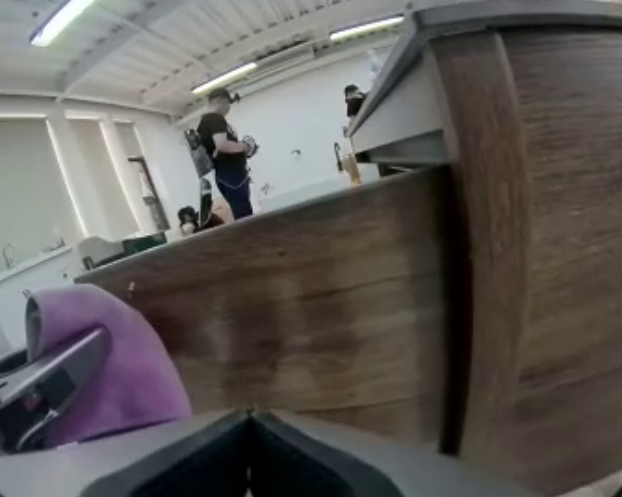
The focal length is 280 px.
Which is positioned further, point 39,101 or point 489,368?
point 39,101

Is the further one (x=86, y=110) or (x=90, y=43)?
(x=86, y=110)

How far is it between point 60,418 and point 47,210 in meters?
3.69

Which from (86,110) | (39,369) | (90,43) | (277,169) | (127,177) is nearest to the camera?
(39,369)

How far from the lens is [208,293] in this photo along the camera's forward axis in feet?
0.73

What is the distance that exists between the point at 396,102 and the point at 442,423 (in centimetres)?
32.9

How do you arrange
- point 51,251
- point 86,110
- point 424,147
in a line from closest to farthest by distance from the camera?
point 424,147 < point 51,251 < point 86,110

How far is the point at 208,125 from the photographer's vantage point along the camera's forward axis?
204.2 centimetres

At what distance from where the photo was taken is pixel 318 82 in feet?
15.75

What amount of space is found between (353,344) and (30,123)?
13.860ft

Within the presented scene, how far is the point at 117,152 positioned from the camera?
143.76 inches

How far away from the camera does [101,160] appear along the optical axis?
3356 mm

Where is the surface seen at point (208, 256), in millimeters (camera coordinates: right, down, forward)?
(-81, 6, 214)

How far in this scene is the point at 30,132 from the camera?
222.8 centimetres

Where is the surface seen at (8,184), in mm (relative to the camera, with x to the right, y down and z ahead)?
(-3152, -788, 1917)

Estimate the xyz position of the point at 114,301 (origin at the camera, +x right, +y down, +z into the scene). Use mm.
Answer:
(-157, 42, 188)

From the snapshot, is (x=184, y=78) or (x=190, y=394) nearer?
(x=190, y=394)

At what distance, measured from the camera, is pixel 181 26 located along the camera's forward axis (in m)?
2.80

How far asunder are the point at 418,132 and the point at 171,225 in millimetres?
5238

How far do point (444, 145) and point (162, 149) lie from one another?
562.2cm

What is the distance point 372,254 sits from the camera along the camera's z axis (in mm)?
212

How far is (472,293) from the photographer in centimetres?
18.9

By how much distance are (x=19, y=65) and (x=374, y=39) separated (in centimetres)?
527.2
